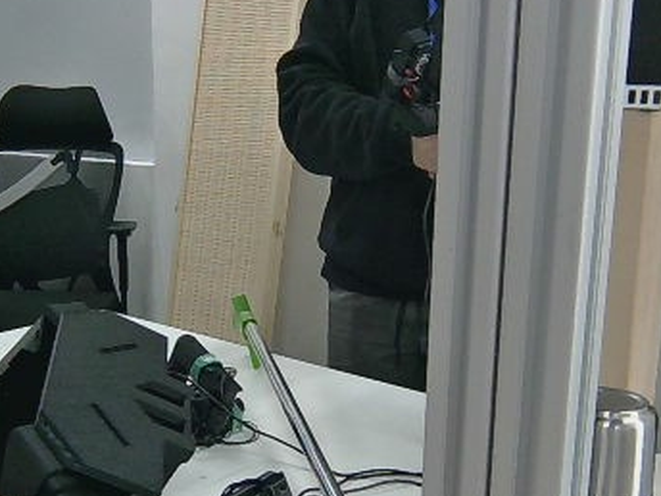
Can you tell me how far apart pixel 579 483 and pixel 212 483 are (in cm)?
63.7

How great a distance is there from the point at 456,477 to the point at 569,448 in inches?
2.00

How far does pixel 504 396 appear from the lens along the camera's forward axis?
364 mm

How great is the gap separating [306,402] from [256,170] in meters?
1.584

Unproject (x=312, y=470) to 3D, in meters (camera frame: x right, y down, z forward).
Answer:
(-0.019, 0.229, 0.909)

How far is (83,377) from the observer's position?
31.76 inches

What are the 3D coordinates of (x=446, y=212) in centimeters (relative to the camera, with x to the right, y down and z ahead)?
(4.7, -1.4, 36.9)

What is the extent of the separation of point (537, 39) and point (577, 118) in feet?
0.108

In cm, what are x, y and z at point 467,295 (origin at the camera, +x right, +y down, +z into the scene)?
(5.5, 1.9, 36.8)

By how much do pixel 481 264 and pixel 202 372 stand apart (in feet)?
2.382

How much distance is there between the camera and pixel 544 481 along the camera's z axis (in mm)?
362

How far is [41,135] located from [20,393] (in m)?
2.489

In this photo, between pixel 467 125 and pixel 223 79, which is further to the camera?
pixel 223 79

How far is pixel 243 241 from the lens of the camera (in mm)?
2731

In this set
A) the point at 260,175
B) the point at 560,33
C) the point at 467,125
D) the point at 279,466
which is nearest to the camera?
the point at 560,33

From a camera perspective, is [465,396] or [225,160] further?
[225,160]

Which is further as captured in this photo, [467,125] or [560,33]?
[467,125]

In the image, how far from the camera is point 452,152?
36.4cm

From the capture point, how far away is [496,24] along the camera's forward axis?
0.347 m

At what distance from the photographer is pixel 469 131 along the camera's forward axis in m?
0.359

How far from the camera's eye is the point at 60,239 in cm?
312.8

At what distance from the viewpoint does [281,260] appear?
2.763m

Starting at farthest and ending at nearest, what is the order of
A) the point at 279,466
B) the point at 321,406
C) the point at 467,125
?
1. the point at 321,406
2. the point at 279,466
3. the point at 467,125
